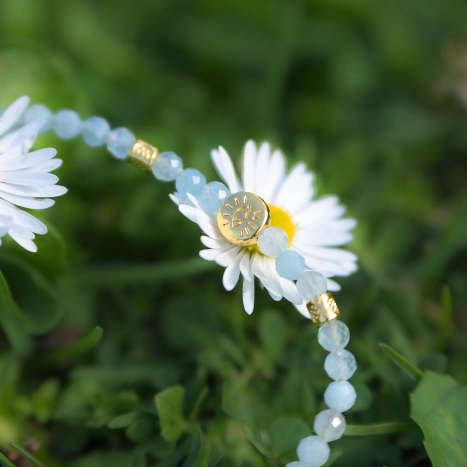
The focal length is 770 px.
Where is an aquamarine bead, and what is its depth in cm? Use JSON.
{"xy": [212, 196], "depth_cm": 9.7}
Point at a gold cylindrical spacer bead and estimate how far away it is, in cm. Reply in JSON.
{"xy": [142, 155], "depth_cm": 10.5}
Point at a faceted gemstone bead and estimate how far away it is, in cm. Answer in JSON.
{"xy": [290, 264], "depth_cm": 9.4}
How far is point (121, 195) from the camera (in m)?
0.130
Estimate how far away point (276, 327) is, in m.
0.113
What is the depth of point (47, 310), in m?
0.107
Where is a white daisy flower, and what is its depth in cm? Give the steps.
Position in the image: (285, 214)
Edges: (211, 156), (348, 275)
Size in the image = √((348 − 211)² + (275 − 156)²) = 181 px
Real size ≈ 2.5 cm
Distance = focal length × real size / size in the image = 770 × 2.5 / 181 = 10.6 cm
